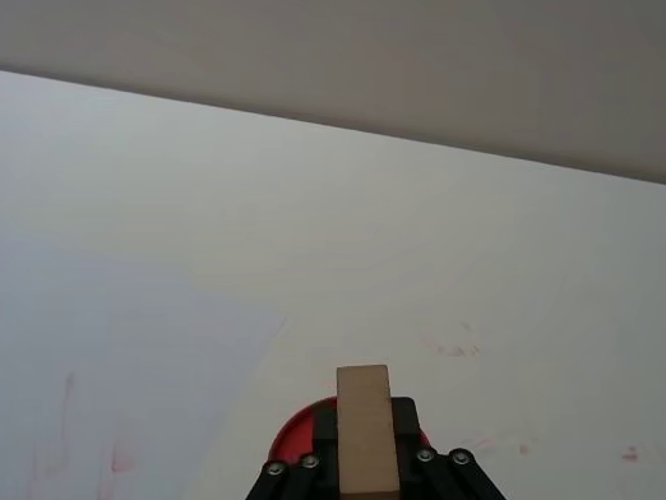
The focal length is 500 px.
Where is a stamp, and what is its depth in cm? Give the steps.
Location: (365, 394)
Edges: (338, 443), (394, 441)
Apparent size = sqrt((394 - 338)**2 + (443 - 441)**2) = 56 px
Physical size ~ 1.6 cm
Depth = focal length * physical size / apparent size = 500 * 1.6 / 56 = 14.3 cm
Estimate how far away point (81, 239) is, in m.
0.288
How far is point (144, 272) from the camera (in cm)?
27.4
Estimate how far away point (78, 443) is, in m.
0.211
